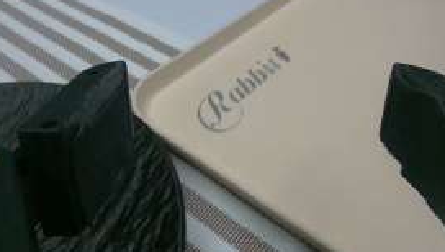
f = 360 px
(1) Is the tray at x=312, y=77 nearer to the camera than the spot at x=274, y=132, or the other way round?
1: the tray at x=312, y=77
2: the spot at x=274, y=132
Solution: 2
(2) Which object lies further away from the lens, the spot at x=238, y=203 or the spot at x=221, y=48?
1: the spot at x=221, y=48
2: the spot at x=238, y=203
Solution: 1
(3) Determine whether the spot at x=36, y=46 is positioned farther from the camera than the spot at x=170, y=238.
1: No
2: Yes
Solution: 2
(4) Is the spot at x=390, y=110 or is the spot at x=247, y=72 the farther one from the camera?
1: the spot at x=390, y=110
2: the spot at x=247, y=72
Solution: 2
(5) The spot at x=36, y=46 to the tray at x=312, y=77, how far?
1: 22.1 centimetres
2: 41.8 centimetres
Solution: 1
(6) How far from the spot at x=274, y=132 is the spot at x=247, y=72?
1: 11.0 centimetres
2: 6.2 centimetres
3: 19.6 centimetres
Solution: 2
